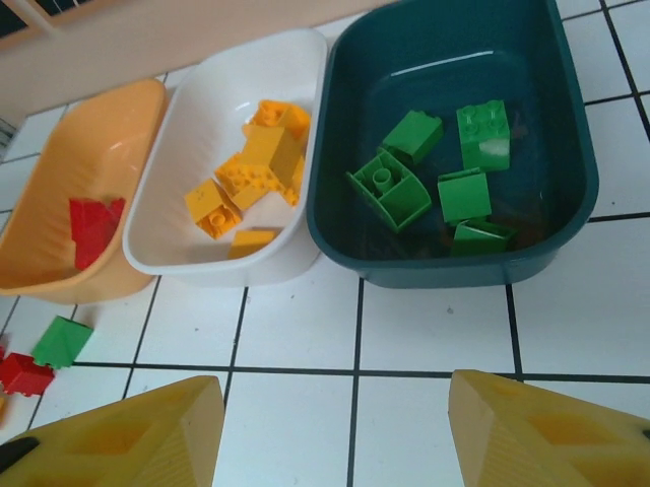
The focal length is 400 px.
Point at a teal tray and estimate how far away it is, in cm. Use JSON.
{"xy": [434, 56], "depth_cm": 35.9}
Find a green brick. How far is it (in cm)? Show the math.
Position in the image: (57, 349)
Endpoints: (44, 333), (77, 355)
Apparent size = √((77 - 44)² + (355 - 333)²) = 40 px
Physical size ≈ 3.4 cm
Distance from the camera = focal length × physical size / apparent size = 400 × 3.4 / 40 = 34.0 cm
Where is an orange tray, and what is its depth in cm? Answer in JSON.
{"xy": [93, 157], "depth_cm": 48.7}
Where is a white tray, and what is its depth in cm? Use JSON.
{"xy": [280, 66], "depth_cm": 39.6}
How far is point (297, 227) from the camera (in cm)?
26.4
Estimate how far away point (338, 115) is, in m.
0.32
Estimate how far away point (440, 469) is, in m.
0.23
